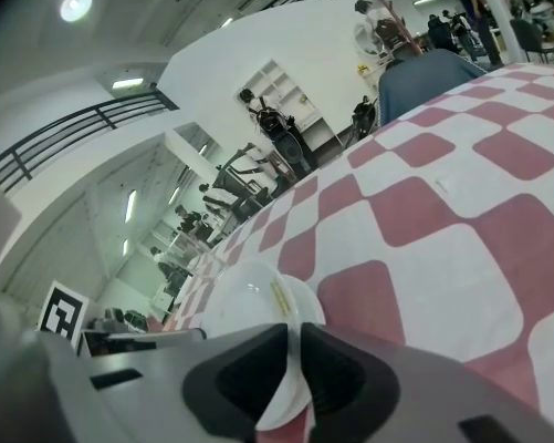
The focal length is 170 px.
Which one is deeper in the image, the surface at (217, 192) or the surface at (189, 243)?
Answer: the surface at (217, 192)
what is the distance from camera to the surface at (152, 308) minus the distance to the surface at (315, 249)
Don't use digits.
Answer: four hundred forty-two centimetres
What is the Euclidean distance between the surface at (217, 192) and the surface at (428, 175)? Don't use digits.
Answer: two hundred thirty-four centimetres
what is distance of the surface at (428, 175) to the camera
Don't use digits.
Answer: thirteen centimetres
